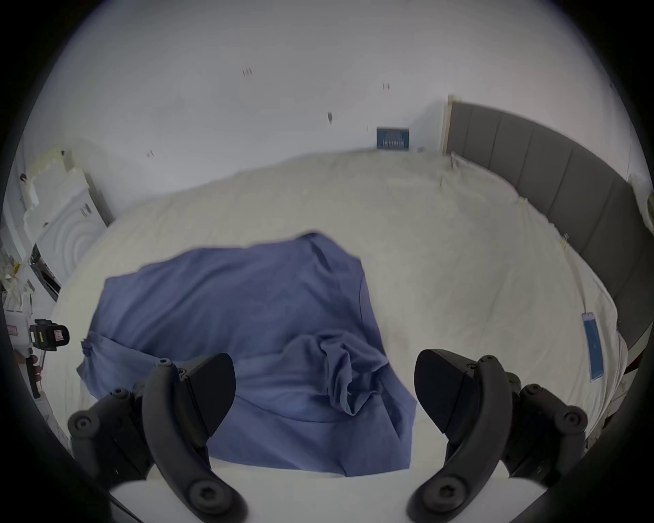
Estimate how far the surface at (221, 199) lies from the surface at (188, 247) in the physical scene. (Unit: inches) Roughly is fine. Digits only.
10

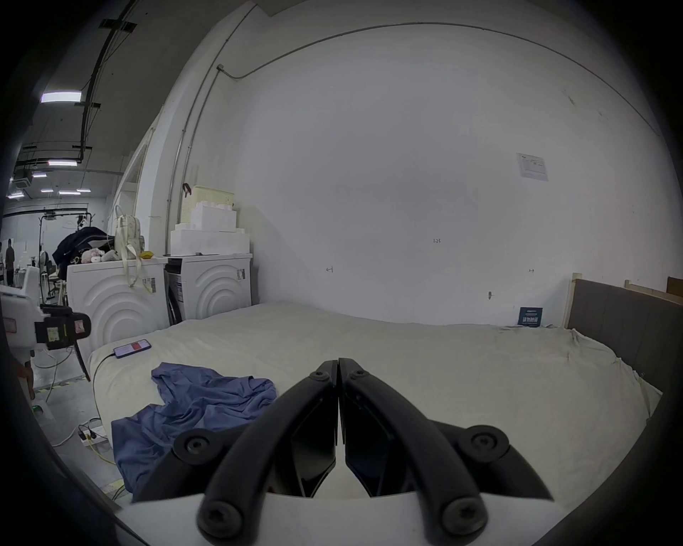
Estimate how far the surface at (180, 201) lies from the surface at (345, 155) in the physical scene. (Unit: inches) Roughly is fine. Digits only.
63

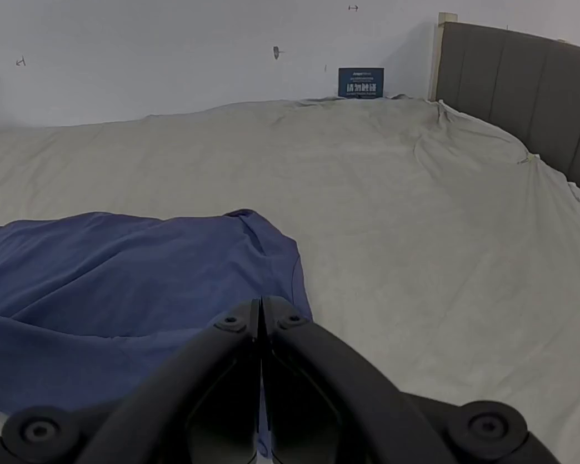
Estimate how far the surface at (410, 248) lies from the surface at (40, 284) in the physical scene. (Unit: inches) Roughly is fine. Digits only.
20

